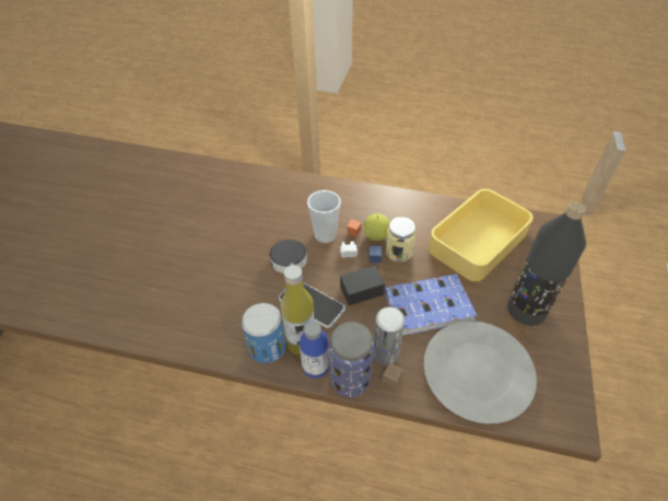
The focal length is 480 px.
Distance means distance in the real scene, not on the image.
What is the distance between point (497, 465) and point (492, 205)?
0.867m

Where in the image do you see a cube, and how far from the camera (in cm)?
(391, 375), 90.7 cm

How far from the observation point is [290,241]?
1.140m

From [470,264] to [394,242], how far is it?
18.1 cm

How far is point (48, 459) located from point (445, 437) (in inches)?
50.13

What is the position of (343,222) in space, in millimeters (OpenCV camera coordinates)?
(28, -72, 1229)

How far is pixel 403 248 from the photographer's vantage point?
1.095 metres

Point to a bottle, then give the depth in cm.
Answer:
[548,266], 87.1 cm

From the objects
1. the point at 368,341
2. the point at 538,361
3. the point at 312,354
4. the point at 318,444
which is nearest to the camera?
the point at 368,341

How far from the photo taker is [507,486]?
4.811 feet

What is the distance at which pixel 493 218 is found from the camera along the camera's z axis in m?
1.227

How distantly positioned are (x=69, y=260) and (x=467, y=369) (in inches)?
36.84

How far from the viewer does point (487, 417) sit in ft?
2.838

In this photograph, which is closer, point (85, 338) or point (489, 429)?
point (489, 429)

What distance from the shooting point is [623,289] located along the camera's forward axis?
6.445 feet

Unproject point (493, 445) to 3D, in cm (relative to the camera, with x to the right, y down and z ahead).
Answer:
(53.2, 64.9, 155.0)

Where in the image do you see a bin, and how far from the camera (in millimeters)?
(479, 234), 1189 millimeters

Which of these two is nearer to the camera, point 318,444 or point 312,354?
point 312,354

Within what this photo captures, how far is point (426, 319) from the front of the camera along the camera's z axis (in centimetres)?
100.1

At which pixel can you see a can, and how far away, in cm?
(264, 333), 88.6 cm

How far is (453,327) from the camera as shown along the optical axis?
39.17 inches
